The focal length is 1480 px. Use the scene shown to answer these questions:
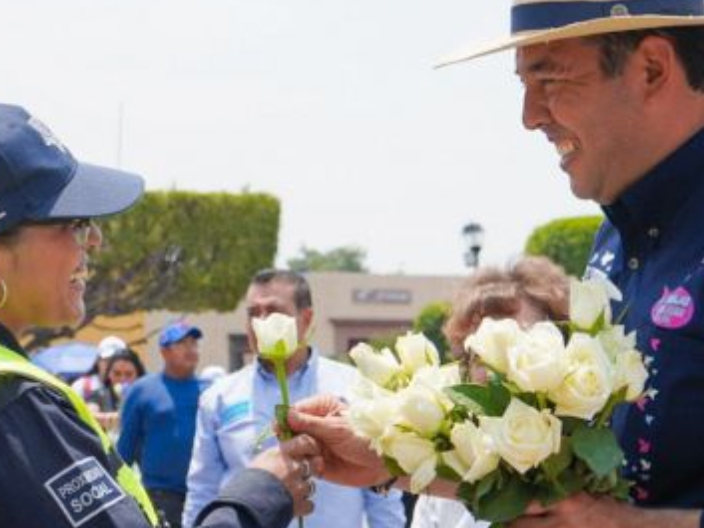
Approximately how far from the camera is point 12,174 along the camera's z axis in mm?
2798

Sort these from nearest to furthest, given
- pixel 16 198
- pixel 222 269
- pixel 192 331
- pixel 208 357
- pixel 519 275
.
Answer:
pixel 16 198 < pixel 519 275 < pixel 192 331 < pixel 222 269 < pixel 208 357

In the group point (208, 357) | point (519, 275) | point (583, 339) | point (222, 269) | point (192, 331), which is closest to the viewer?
point (583, 339)

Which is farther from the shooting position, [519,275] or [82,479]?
[519,275]

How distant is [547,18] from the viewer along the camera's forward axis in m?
2.81

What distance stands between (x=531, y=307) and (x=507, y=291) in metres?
0.09

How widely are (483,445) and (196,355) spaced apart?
8.55 meters

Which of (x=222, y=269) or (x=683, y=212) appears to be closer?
(x=683, y=212)

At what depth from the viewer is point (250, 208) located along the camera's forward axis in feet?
145

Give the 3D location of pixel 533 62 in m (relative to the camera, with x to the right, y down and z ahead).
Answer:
(0.35, -0.39, 2.86)

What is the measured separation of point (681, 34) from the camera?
278 cm

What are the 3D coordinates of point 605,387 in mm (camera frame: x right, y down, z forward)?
(399, 195, 2322)

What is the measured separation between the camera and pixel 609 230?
3.09 metres

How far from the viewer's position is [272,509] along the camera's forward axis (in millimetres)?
3001

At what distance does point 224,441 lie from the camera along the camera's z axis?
7088 millimetres

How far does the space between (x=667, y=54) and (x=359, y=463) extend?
1081 millimetres

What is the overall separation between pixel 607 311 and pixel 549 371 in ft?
0.66

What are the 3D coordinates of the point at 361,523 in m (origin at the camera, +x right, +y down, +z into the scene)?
(0.05, 1.23, 6.96)

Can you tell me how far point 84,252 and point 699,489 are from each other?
51.4 inches

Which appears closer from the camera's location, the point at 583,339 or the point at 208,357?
the point at 583,339

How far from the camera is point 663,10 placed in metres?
2.73

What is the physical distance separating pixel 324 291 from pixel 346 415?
2422 inches

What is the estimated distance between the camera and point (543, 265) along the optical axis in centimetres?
464
